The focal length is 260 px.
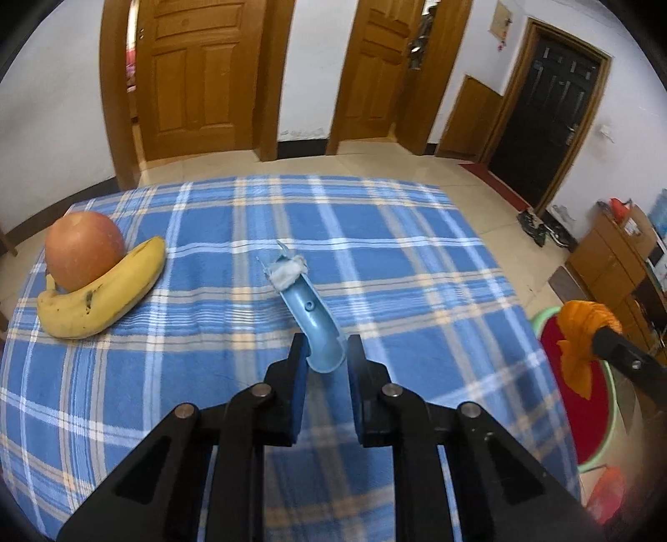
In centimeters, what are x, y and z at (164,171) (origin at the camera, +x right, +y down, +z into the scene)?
(-103.1, -64.8, 124.3)

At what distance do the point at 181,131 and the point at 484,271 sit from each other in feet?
5.790

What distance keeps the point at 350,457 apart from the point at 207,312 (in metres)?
0.132

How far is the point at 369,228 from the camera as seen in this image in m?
0.248

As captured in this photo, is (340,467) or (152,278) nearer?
(340,467)

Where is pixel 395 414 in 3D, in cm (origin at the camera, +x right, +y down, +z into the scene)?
(2.0, 4.3, 6.9)

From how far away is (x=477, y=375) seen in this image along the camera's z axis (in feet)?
0.537

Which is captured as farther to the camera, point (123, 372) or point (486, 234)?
point (486, 234)

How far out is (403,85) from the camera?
1.753m

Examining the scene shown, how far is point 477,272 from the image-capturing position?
0.236m

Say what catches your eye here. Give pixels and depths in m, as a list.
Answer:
- white wad [288, 271]: 0.127 m
- checked counter [417, 271]: 0.221 m
- blue plastic scrap [313, 316]: 0.130 m

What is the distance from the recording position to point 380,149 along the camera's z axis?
1.879 m

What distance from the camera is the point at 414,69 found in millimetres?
1596

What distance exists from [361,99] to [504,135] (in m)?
1.690

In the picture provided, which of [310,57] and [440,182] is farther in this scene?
[440,182]

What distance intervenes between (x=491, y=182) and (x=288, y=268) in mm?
2649

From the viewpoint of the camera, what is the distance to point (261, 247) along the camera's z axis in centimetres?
20.7

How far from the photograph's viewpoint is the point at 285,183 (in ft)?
0.905
